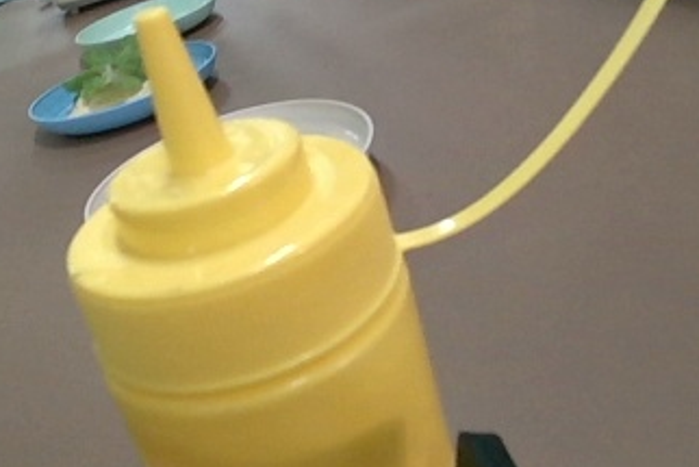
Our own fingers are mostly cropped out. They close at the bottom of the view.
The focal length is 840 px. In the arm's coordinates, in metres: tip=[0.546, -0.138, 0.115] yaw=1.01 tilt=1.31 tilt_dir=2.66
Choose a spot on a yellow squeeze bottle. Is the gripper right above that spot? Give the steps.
Yellow squeeze bottle: pixel (239, 281)
Where the gripper would land: (217, 450)
Offset right in the picture ≈ 0.019 m
Offset up in the picture ≈ -0.015 m, after correcting for the viewing angle (in raw pixels, the point is above the landing spot)
Picture right, in the arm's axes = (cos(yaw), sin(yaw)) = (cos(1.01), sin(1.01)) = (0.532, 0.847)
Picture up, in the arm's axes = (-sin(yaw), cos(yaw)) = (-0.847, 0.532)
Move = offset right × picture right + offset up × picture up = 0.019 × (0.532, 0.847) + (-0.015) × (-0.847, 0.532) = (0.023, 0.008) m
Target = tip + move = (0.546, -0.138) + (0.023, 0.008) = (0.569, -0.130) m
Distance to move = √(0.023² + 0.008²) = 0.024 m
Lined up (within 0.02 m)? 0.024 ≥ 0.02, so no
